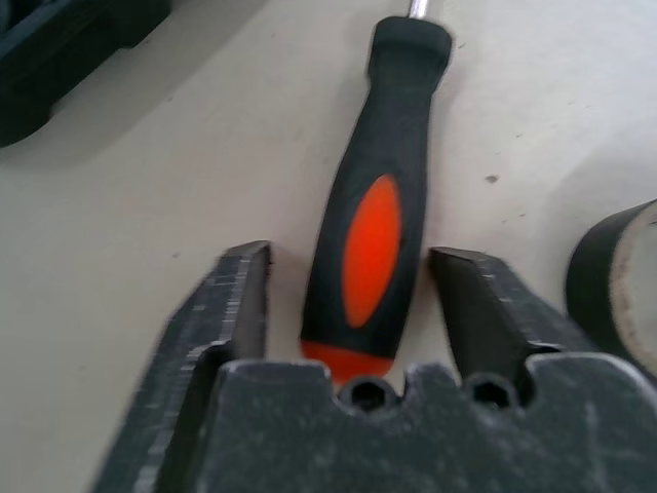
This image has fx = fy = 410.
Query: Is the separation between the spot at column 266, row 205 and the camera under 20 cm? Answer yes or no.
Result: Yes.
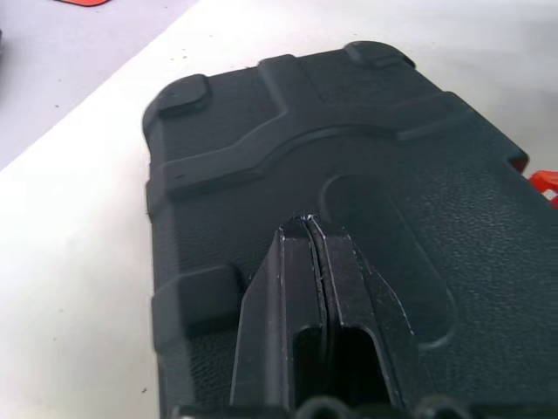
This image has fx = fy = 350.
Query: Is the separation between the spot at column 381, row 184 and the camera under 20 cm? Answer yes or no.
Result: Yes.
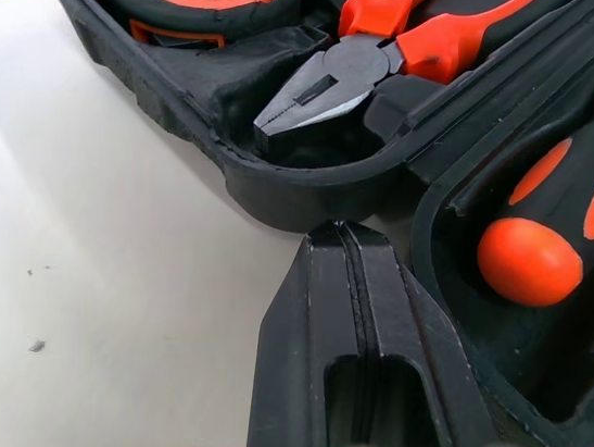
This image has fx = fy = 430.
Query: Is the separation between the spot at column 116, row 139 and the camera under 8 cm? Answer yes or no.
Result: No.
